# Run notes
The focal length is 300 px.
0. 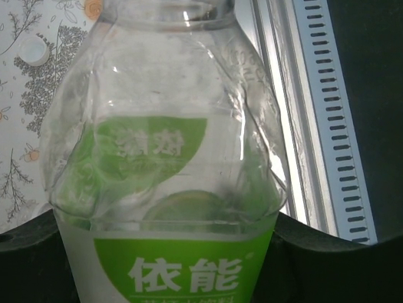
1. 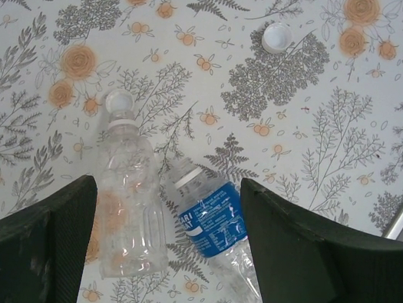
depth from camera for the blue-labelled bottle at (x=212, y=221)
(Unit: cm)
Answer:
26.2 cm
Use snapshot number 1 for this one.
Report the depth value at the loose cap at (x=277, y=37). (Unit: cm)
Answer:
33.2 cm
